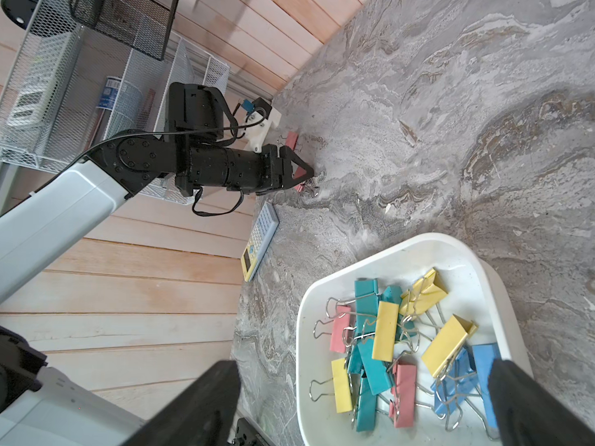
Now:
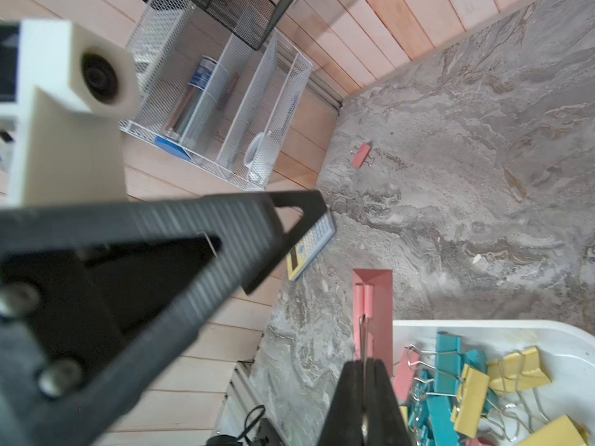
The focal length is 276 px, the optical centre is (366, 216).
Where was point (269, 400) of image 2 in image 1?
[244, 401]
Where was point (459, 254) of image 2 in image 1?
[374, 208]
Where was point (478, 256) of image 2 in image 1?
[388, 205]
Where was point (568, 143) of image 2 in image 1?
[442, 84]
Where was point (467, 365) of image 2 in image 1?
[382, 301]
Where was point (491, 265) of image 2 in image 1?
[398, 210]
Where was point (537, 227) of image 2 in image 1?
[427, 164]
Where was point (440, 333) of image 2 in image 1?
[359, 280]
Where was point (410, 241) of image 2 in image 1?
[337, 210]
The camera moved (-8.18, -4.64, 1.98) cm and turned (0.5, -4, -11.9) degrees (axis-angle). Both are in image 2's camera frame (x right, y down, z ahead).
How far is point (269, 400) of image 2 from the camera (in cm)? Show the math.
In image 1: (244, 401)
Lens distortion: small, but non-square pixels can throw off triangulation
Depth by eye ≈ 55.3 cm
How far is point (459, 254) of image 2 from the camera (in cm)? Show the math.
In image 1: (374, 208)
Lens distortion: small
With the camera's turn undone = (374, 208) rotated by (-0.5, 4, 11.9) degrees = (394, 214)
Parallax in x = 394 − 459 = -65 px
Pixels from centre = 394 − 366 = 28 px
Depth = (focal length × move right − pixels from centre × move ahead) / parallax = (276 × (-8.18) − 28 × 1.98) / (-65) = (-2257.68 − 55.44) / (-65) = -2313.12 / (-65) = 35.6 cm
